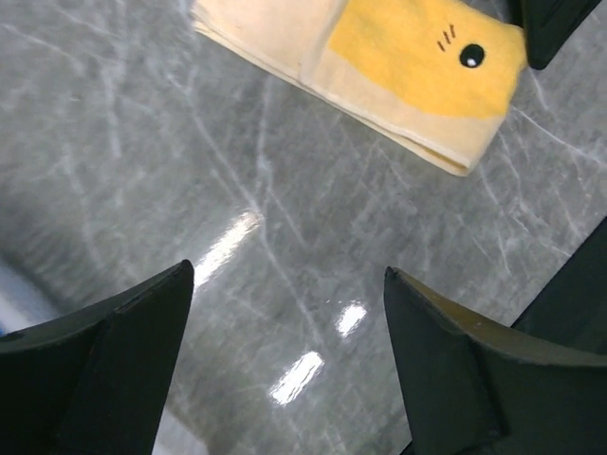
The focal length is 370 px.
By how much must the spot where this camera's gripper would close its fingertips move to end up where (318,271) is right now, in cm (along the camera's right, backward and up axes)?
(2.0, -18.0, -1.9)

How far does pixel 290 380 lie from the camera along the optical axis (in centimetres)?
32.7

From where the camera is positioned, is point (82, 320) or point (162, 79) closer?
point (82, 320)

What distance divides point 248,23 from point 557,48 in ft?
0.848

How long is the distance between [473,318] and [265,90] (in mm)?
291

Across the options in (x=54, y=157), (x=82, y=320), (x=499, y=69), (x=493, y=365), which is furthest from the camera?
(x=54, y=157)

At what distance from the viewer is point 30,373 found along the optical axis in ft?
0.201

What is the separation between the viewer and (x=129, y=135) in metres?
0.331

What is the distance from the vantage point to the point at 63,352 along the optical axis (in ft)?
0.227

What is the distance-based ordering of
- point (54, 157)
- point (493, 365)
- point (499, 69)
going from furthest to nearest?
point (54, 157), point (499, 69), point (493, 365)

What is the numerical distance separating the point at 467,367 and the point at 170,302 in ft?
0.300

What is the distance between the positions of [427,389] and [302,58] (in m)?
0.301

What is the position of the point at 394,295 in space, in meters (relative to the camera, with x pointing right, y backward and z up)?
(0.034, -0.136, -0.024)

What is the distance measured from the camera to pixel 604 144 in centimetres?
33.4

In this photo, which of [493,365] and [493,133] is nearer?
[493,365]

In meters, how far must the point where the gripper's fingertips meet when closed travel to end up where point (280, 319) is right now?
0.190

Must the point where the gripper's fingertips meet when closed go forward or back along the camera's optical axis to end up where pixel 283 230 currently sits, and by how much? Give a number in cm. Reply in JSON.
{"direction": "forward", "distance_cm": 18.1}

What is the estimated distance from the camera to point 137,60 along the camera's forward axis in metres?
0.332

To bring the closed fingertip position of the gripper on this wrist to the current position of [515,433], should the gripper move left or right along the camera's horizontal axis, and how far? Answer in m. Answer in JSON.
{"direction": "right", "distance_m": 0.042}

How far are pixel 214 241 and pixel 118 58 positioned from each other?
0.188 meters

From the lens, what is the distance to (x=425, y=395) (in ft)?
0.327

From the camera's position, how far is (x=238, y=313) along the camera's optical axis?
328mm

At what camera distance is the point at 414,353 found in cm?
10.9

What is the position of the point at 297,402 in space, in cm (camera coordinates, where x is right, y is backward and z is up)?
(-0.4, -32.7, -15.3)

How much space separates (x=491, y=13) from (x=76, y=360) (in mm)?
408

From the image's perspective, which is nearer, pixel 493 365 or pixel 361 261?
pixel 493 365

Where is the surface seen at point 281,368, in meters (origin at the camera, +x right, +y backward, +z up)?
(-0.019, -0.327, -0.122)
